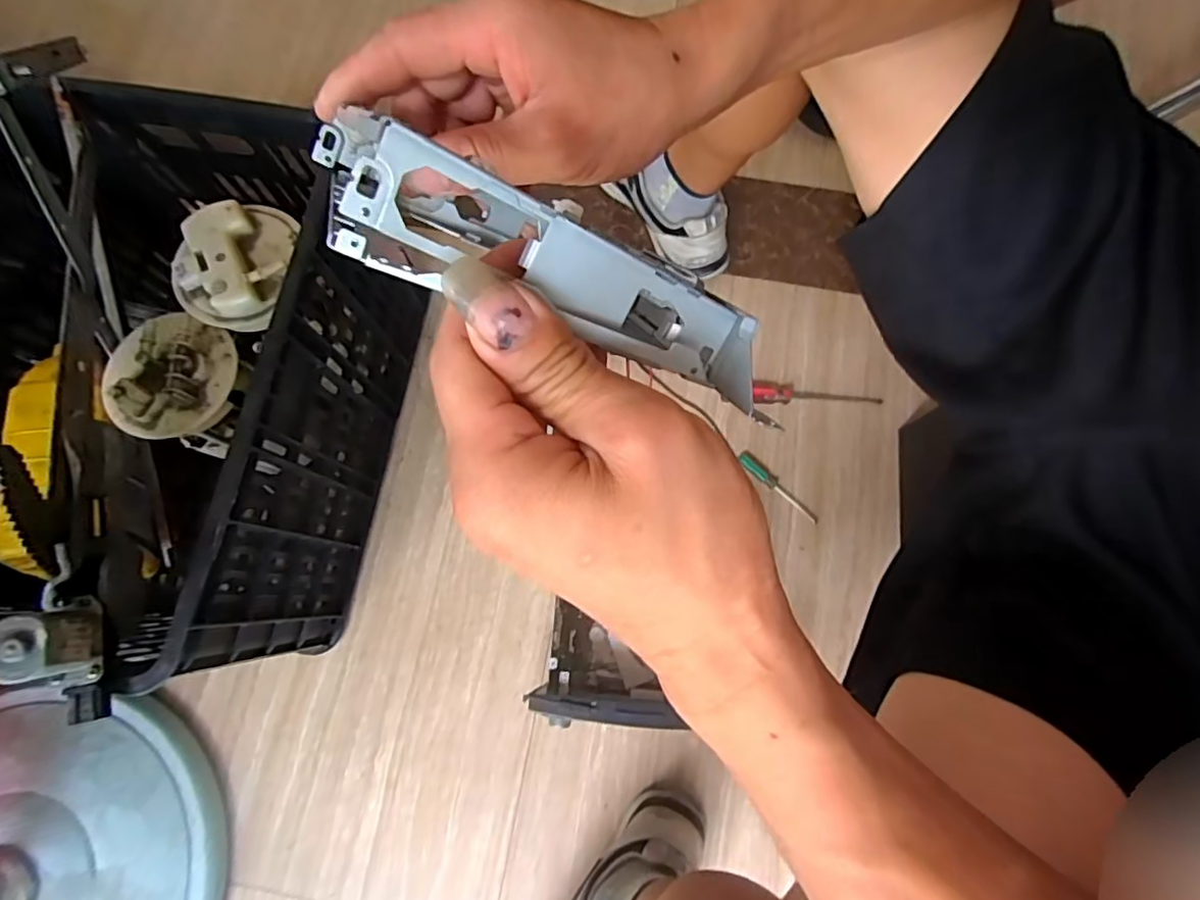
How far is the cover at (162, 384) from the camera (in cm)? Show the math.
Edge pixels: (102, 376), (237, 376)
Real span ≈ 12.0 cm
Apparent span = 237 − 102 = 135 px
Focal length ≈ 610 px
Distance = focal length × real span / apparent span = 610 × 12.0 / 135 = 54.2 cm
